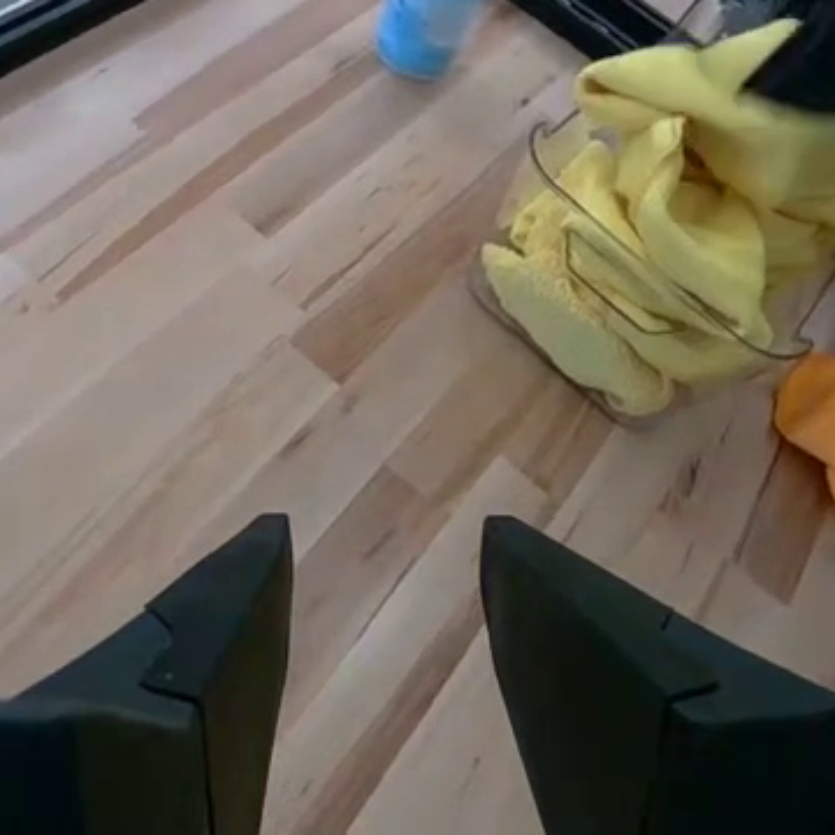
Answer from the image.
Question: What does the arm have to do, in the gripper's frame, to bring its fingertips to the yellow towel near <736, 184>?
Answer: Right: 0.195 m; up: 0.041 m; forward: 0.299 m

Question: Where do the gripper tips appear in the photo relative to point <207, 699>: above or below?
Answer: Above

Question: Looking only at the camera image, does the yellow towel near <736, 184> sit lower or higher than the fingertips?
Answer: Higher

